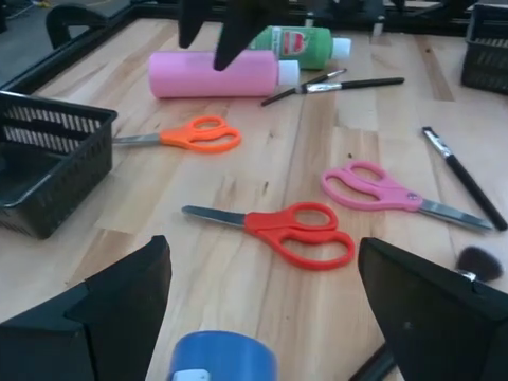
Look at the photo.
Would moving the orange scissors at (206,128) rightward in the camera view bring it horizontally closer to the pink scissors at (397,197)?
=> yes
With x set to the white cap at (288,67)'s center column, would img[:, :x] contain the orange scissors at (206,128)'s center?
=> yes
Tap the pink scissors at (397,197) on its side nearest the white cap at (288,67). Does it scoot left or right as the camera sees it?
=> right
